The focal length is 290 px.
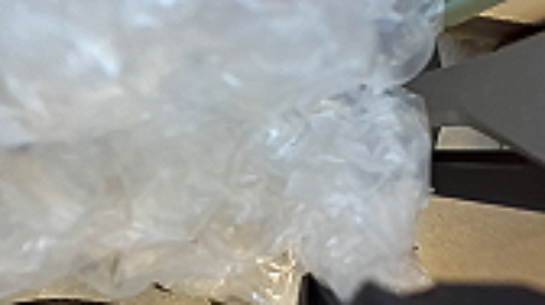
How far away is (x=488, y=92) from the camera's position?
0.540ft

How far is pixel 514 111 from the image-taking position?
0.501 feet

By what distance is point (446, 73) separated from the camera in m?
0.188

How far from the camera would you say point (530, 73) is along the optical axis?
14.5 cm

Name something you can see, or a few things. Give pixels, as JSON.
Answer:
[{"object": "trash bag", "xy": [202, 154]}]

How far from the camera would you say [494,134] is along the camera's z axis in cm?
16.2

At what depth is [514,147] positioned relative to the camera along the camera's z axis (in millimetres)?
152
